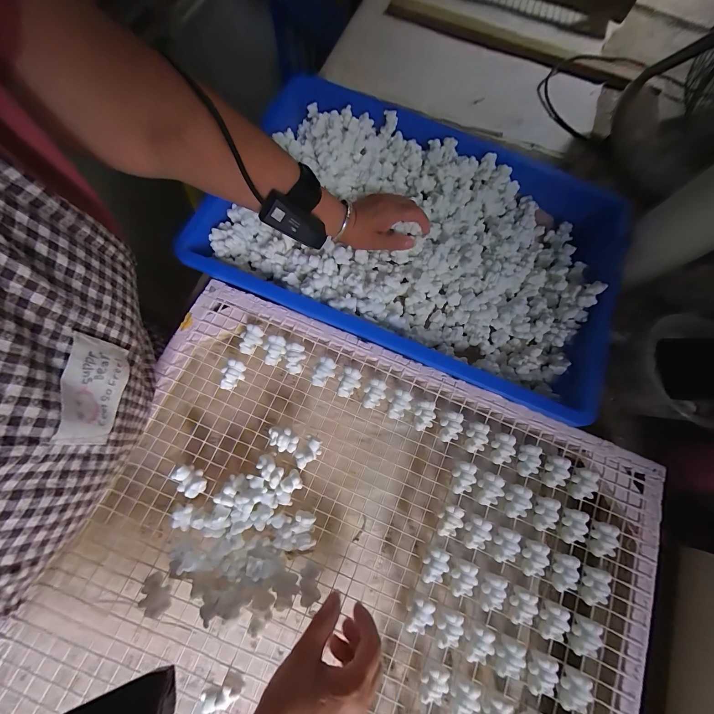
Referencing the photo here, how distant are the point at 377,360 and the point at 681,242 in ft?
1.37

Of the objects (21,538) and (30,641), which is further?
(30,641)

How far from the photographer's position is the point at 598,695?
295 millimetres

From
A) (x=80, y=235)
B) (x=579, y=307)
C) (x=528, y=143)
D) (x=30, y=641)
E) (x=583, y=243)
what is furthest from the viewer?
(x=528, y=143)

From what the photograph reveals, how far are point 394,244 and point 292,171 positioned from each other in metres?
0.15

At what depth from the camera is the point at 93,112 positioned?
18.8 centimetres

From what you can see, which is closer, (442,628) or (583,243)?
(442,628)

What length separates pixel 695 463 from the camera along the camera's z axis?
0.37 meters

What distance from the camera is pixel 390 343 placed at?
369 millimetres

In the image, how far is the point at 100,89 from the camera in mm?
181

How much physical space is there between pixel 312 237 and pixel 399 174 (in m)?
0.23

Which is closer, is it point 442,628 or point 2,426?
point 2,426

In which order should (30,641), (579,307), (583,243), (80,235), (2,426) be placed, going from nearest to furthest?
(2,426)
(80,235)
(30,641)
(579,307)
(583,243)

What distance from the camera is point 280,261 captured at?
1.401 ft

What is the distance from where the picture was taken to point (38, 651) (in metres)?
0.28

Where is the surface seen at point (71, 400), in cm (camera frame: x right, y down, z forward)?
(-16.5, 2.5, 17.4)

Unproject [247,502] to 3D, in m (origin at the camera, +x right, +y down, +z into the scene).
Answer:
(-0.111, 0.147, 0.304)

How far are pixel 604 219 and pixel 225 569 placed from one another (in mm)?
658

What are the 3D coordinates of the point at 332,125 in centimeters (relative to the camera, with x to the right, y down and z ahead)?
(-3.6, -34.5, 44.8)

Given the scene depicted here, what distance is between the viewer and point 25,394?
15.0 centimetres

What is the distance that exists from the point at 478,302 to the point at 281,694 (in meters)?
0.44

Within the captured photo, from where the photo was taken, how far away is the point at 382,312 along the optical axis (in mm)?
403

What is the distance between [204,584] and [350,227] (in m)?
0.43
